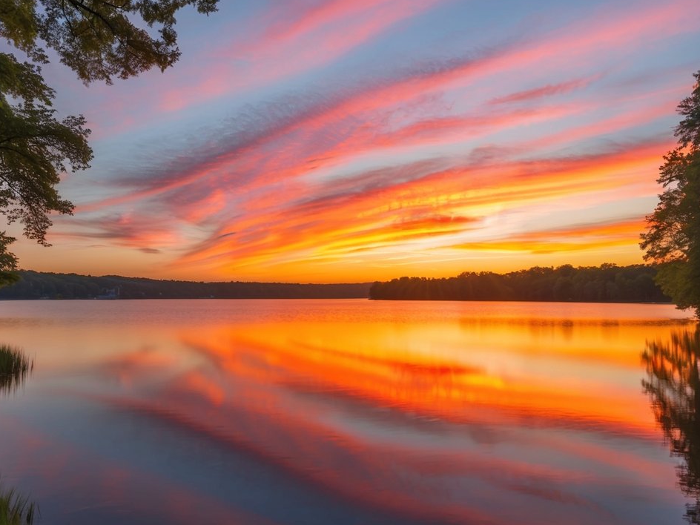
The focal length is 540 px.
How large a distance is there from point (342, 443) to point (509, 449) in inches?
179

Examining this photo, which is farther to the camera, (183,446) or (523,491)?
(183,446)

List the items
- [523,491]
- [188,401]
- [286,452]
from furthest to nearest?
[188,401] → [286,452] → [523,491]

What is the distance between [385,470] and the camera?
12768 mm

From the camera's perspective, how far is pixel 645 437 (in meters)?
15.7

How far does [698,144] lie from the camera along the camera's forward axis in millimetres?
47237

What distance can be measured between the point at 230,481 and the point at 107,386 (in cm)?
1593

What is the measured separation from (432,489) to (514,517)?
197cm

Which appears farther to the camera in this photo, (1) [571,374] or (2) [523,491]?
(1) [571,374]

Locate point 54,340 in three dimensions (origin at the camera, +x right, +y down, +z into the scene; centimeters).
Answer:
(-2790, 737, 4992)

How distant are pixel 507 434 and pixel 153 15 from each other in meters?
14.4

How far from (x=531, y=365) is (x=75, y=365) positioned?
91.1 ft

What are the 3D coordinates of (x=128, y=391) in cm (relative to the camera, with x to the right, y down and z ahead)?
(-1010, 586, 2425)

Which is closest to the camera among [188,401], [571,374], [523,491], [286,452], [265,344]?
[523,491]

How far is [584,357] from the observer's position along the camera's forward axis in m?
35.0

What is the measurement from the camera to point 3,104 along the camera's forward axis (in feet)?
53.4

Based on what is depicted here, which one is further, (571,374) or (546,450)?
(571,374)

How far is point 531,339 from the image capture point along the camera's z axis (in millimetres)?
49581

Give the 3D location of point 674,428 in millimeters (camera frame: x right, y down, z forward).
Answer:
(9768, 5014, 16527)

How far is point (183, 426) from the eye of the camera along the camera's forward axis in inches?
692

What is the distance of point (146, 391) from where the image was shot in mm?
24316

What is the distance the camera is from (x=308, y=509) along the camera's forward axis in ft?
34.6

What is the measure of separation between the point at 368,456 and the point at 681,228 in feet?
153
